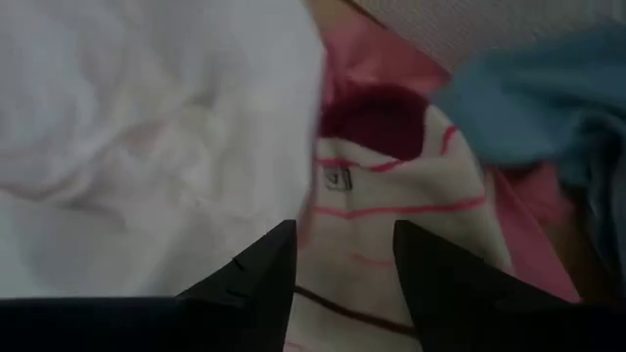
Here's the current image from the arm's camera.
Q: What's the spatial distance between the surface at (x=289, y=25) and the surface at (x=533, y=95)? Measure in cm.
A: 10.4 cm
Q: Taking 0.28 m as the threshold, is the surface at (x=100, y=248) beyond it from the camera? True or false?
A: false
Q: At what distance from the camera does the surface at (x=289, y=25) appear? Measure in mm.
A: 145 mm
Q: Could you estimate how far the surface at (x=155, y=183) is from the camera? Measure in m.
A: 0.142 m
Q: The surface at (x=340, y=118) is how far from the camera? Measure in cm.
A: 13.8 cm
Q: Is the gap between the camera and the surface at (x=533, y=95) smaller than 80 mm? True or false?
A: false
